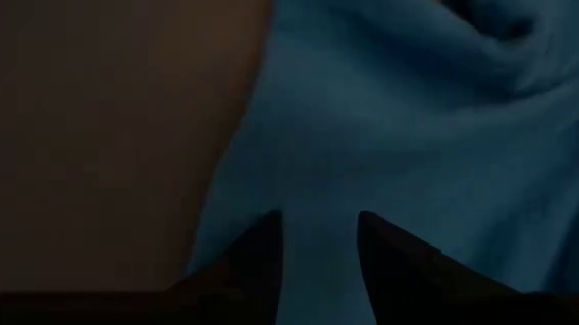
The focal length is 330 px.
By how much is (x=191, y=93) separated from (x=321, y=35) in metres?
0.049

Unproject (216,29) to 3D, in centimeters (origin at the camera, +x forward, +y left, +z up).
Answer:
(11.1, 2.4, 4.4)

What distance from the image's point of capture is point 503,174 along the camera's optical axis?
137 millimetres

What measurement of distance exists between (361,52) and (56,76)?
100 millimetres

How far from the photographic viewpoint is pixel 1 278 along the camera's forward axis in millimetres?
99

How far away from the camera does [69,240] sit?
10.3 cm

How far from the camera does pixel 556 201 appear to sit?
0.143 metres

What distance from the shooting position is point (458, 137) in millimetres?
128

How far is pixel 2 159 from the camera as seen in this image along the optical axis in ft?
0.327

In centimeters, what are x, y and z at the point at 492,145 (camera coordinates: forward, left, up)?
(13.3, -8.4, 0.7)

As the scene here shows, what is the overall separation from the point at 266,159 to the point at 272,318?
0.051m

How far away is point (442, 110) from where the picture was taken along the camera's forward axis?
128 millimetres

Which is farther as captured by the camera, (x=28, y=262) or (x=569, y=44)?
(x=569, y=44)

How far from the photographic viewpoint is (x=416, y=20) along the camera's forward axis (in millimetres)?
115

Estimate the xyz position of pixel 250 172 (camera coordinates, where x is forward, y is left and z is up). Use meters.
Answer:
(0.113, 0.013, -0.004)

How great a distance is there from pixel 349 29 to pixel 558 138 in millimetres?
107

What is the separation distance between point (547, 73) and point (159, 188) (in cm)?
15.9

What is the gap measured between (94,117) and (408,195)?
0.369 feet

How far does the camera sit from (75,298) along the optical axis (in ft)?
0.116
